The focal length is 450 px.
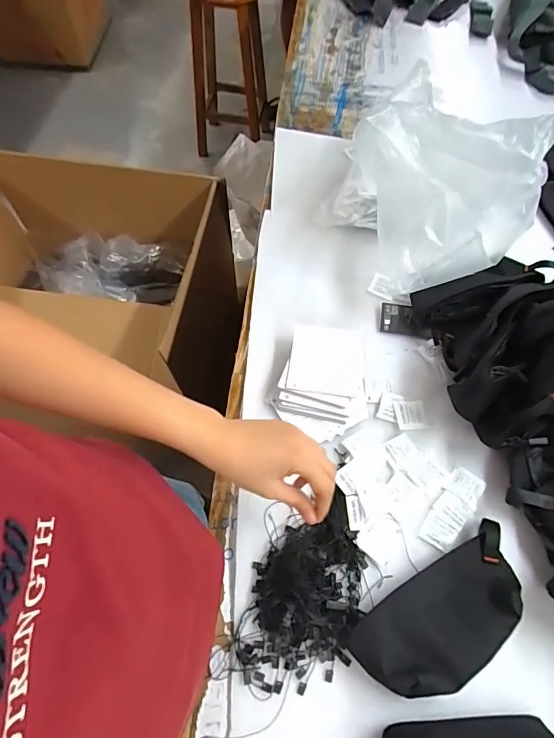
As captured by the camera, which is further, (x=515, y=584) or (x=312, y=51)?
(x=312, y=51)

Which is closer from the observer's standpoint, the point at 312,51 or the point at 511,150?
the point at 511,150

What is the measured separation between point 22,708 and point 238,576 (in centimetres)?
30.2

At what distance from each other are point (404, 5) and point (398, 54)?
296mm

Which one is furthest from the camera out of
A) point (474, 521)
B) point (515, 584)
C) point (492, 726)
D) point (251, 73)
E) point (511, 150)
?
point (251, 73)

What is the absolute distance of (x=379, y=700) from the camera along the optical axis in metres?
0.427

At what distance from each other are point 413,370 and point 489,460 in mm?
156

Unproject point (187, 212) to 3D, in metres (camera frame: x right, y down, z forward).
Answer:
(-0.233, -0.407, 1.204)

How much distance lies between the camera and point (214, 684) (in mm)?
435

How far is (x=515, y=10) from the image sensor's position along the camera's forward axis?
124.5 cm

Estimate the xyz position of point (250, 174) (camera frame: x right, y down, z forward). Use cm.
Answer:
(-8.0, -60.0, 141.8)

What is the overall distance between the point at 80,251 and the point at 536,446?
3.736 ft

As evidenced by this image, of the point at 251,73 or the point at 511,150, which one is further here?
the point at 251,73

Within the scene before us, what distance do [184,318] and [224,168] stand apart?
0.481 metres

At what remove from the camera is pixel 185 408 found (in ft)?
1.277

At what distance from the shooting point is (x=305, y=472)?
1.302 ft

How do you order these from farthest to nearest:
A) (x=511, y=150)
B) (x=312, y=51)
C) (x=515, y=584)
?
(x=312, y=51), (x=511, y=150), (x=515, y=584)

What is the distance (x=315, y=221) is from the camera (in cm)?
78.7

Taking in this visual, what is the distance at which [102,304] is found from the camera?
3.695 ft

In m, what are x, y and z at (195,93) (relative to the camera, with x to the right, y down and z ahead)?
(-0.373, -1.267, 2.130)

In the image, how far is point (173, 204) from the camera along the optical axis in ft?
3.854

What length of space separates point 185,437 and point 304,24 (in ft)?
4.283

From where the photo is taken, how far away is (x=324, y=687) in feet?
1.421
